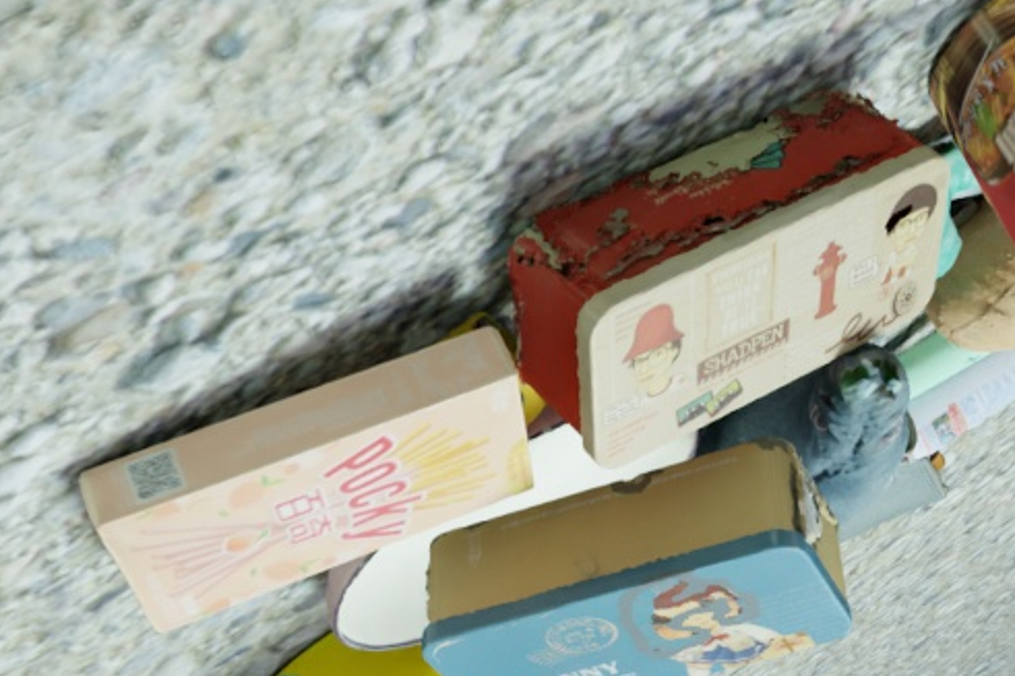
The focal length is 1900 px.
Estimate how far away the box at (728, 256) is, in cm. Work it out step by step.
Edge pixels: (519, 370), (948, 161)
Physical size ≈ 18.4 cm
Size in the image = √((948 − 519)² + (370 − 161)²) = 477 px
Distance = focal length × physical size ÷ size in the image = 1900 × 18.4 ÷ 477 = 73.3 cm
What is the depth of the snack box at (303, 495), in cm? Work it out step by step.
Edge pixels: (112, 556), (524, 407)
Physical size ≈ 16.4 cm
Size in the image = √((524 − 112)² + (556 − 407)²) = 438 px
Distance = focal length × physical size ÷ size in the image = 1900 × 16.4 ÷ 438 = 71.1 cm
